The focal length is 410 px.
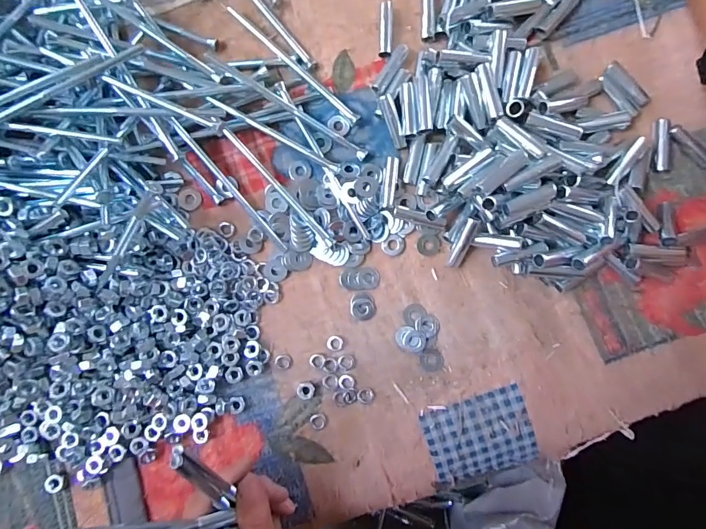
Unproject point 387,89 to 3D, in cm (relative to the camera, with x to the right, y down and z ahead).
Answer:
(2.8, -14.5, 34.0)

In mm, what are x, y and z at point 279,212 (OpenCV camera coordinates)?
(-62, -43, 344)

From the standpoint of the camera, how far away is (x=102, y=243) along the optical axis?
0.312 m

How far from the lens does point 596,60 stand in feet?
1.147

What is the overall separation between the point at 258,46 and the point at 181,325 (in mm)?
243

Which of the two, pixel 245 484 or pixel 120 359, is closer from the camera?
pixel 245 484

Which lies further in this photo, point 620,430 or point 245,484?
point 620,430

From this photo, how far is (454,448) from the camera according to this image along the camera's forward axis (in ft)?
1.087

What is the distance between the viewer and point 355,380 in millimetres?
339

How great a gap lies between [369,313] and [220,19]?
0.283 m

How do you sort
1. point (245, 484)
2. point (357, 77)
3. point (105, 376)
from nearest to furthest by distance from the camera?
point (245, 484) → point (105, 376) → point (357, 77)

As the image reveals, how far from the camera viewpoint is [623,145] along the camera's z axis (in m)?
0.342

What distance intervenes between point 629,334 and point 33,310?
0.460m

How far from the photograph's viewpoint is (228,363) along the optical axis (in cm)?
33.6

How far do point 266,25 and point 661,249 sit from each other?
372 millimetres

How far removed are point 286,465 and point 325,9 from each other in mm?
382

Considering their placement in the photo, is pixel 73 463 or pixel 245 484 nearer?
pixel 245 484

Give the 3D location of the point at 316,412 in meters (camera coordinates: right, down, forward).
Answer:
(-0.030, 0.121, 0.337)

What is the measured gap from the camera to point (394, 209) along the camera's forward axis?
1.093 feet

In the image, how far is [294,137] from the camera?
34.5cm

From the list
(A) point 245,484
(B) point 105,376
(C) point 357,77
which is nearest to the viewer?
(A) point 245,484

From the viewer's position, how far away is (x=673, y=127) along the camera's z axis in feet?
1.124

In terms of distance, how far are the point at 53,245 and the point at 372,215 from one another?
0.779 ft
